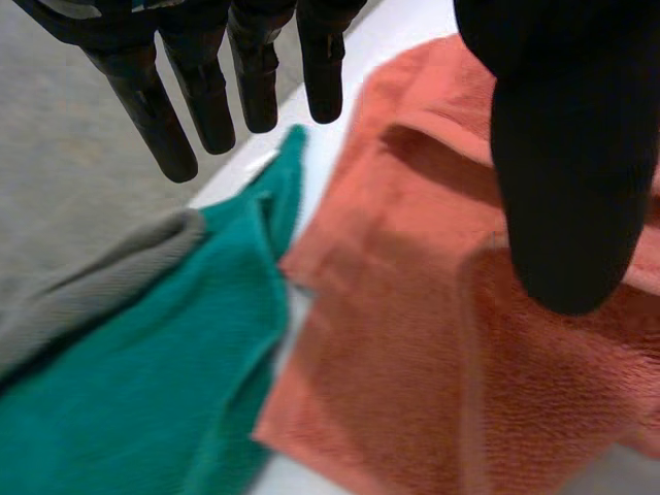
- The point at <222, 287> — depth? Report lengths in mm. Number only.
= 270
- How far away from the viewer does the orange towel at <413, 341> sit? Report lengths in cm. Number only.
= 19.6
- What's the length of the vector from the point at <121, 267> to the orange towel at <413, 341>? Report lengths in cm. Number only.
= 22.4
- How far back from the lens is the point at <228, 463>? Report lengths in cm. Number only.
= 19.4
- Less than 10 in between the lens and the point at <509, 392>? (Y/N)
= Y
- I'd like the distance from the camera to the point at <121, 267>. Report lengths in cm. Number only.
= 30.0
